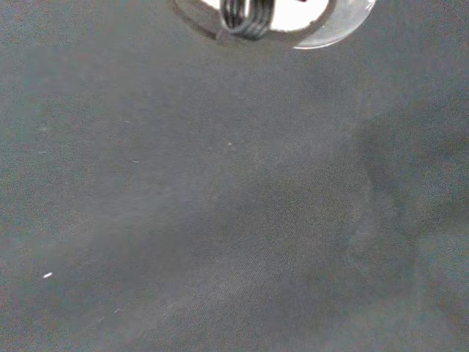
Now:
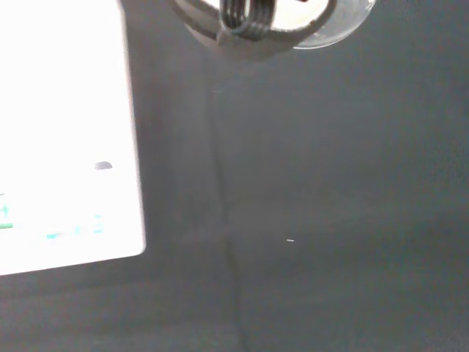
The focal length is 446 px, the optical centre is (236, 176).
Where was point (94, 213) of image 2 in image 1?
out of view
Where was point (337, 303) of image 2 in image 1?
[138, 341]
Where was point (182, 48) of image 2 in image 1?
out of view
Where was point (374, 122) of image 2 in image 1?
[158, 60]
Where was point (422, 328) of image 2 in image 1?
[265, 342]
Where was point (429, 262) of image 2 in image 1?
[262, 243]
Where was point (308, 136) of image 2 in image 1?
[61, 103]
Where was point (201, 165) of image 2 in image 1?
out of view
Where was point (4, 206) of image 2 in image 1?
out of view
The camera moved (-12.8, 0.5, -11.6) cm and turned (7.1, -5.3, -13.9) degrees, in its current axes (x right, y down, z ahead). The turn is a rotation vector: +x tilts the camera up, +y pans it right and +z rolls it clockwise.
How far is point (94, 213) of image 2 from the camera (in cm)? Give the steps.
In image 1: out of view, so can't triangulate
Depth ≈ 32.3 cm
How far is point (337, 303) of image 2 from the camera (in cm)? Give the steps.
In image 1: (138, 341)
Lens distortion: small
Without the rotation = (138, 341) rotated by (-7.1, 5.3, 13.9) degrees = (132, 377)
Disparity in x = 132 - 337 = -205 px
Pixels from centre = 132 - 236 = -104 px
Depth = (focal length * move right - pixels from centre * move ahead) / disparity = (446 * (-12.8) - (-104) * (-11.6)) / (-205) = (-5708.8 - 1206.4) / (-205) = -6915.2 / (-205) = 33.7 cm
